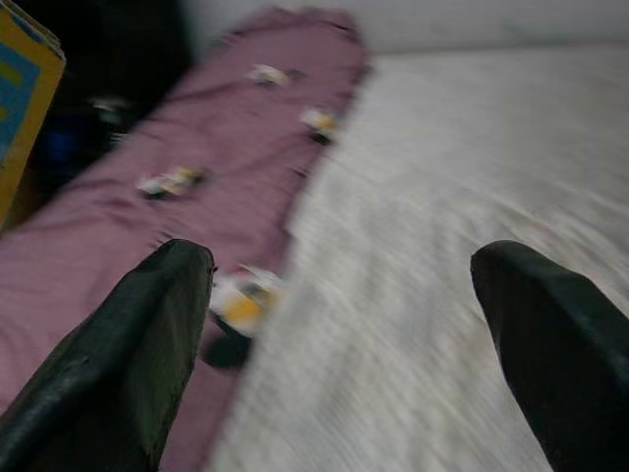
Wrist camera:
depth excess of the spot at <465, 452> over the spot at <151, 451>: 25.3 centimetres
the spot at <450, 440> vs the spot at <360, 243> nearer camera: the spot at <450, 440>
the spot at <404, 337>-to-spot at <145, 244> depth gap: 13.8 centimetres
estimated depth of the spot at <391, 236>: 54.2 centimetres
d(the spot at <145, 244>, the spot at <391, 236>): 33.4 centimetres
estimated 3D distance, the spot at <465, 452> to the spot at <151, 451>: 32.3 centimetres
